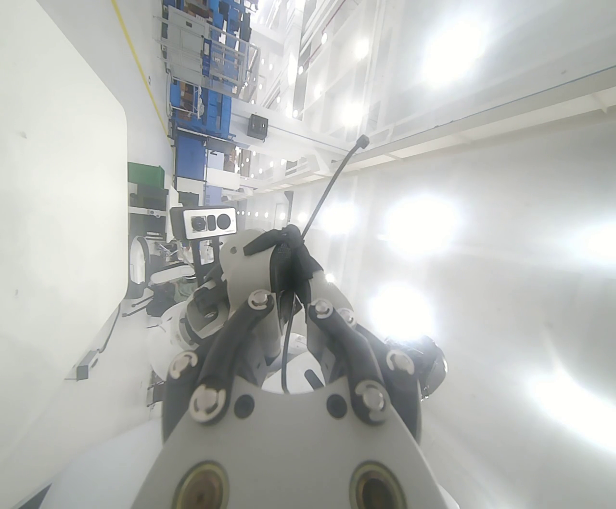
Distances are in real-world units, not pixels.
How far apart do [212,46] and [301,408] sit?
584.2 cm

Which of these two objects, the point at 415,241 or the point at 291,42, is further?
the point at 291,42

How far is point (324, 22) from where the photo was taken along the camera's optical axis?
15.370ft

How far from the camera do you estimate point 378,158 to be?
2.893m

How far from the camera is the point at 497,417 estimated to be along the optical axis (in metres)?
1.873

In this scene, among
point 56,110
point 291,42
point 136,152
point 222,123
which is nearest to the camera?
point 56,110

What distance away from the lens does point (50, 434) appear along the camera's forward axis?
3.800 ft

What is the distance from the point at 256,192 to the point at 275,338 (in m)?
7.056

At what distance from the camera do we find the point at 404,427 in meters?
0.061

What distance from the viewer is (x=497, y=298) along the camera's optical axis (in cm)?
193.1

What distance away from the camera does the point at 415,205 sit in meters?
2.565

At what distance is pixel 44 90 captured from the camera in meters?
0.264

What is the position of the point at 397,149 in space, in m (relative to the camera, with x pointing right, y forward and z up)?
(1.185, 2.507, 1.203)

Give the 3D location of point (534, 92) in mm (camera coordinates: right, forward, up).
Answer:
(1646, 1483, 1105)

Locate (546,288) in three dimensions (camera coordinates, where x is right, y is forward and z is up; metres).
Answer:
(1.940, 1.662, -0.275)

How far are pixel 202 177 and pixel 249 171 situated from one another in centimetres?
167.5

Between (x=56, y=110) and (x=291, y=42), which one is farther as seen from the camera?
(x=291, y=42)

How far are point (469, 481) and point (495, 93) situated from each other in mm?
3426

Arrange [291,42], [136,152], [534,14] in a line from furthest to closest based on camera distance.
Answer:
[291,42] > [136,152] > [534,14]

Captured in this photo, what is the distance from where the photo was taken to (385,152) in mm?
2666

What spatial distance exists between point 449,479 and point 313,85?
23.295ft

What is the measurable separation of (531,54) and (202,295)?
2.934 m
